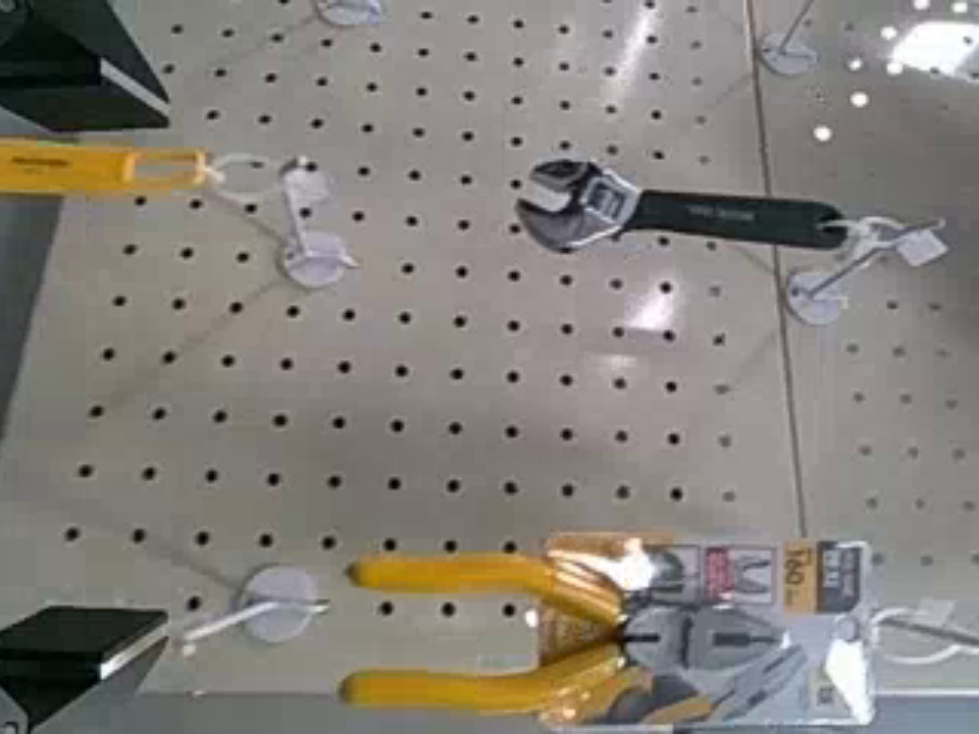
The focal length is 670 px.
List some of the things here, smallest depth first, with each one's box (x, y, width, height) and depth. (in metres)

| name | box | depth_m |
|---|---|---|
| yellow tool | [343, 554, 440, 162] | 0.233 |
| black tool handle | [624, 190, 220, 61] | 0.288 |
| metal pegboard hook | [177, 566, 153, 88] | 0.299 |
| metal pegboard hook | [278, 156, 80, 135] | 0.349 |
| metal pegboard hook | [786, 217, 162, 110] | 0.381 |
| metal pegboard hook | [759, 0, 61, 76] | 0.430 |

